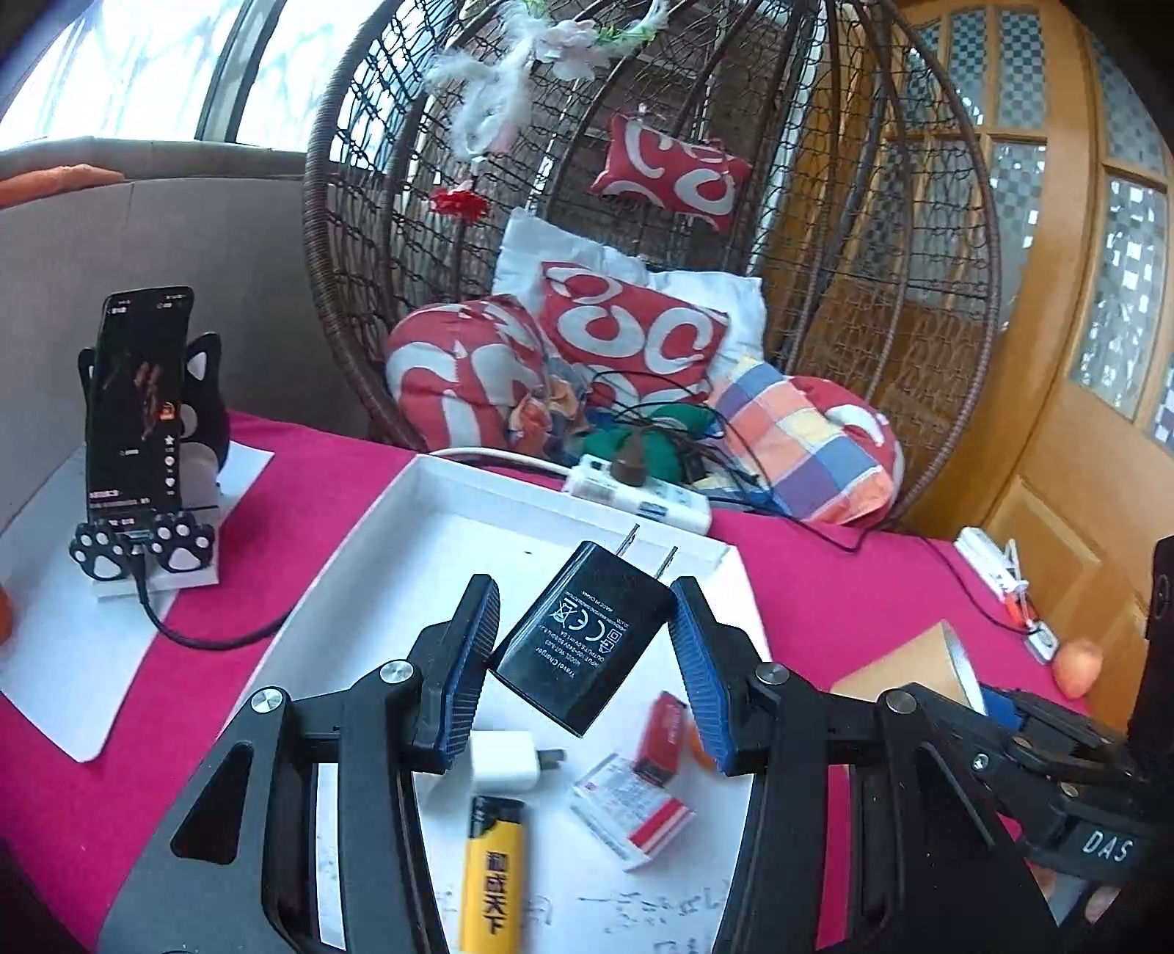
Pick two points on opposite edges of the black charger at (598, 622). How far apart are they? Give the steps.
Physical size ≈ 3.0 cm
Edge pixels: (548, 584), (641, 655)
Size in the image = √((641 − 548)² + (655 − 584)²) = 117 px
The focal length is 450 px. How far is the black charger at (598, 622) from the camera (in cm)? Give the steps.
Distance = focal length × physical size / size in the image = 450 × 3.0 / 117 = 11.5 cm
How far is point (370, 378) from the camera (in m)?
0.39
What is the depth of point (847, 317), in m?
0.76
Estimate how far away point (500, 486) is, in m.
0.32
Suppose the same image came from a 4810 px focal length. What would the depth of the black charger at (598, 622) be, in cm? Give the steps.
Distance = focal length × physical size / size in the image = 4810 × 3.0 / 117 = 123.3 cm
